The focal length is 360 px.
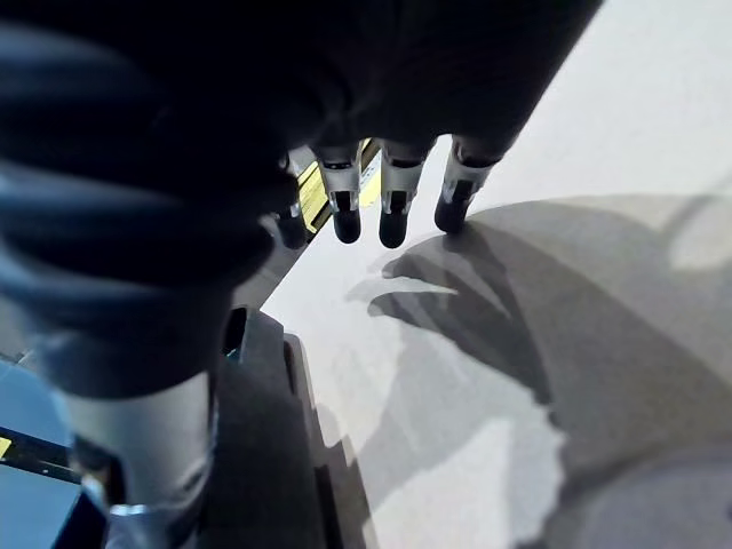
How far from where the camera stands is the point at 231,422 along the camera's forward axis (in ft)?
0.372

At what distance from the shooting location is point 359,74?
6.4cm

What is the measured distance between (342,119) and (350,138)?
19 mm

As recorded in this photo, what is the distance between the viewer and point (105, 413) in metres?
0.067

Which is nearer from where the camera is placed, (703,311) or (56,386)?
(56,386)

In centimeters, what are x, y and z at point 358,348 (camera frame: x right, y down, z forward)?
(0.5, 2.9, 18.6)

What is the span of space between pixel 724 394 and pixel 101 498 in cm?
14.4

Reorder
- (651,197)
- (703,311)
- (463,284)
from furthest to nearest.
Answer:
(463,284) > (651,197) > (703,311)

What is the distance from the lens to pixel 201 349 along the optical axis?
71 millimetres

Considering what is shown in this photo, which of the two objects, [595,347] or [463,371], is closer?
[595,347]

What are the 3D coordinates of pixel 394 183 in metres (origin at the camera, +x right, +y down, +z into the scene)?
(0.018, -0.042, 0.141)

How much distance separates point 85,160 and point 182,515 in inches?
3.14

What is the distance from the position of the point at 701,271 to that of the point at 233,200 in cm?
12.9

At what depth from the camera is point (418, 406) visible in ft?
0.463

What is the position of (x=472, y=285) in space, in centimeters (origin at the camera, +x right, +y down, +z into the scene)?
(5.4, -0.3, 15.8)

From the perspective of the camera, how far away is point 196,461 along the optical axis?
3.26 inches

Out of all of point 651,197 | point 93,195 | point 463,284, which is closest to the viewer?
point 93,195

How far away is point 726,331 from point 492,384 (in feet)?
0.204

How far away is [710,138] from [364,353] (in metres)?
0.154

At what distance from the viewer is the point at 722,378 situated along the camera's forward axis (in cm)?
8.7

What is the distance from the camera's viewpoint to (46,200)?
0.169ft

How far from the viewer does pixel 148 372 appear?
0.066m

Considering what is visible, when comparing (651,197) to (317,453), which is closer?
(651,197)
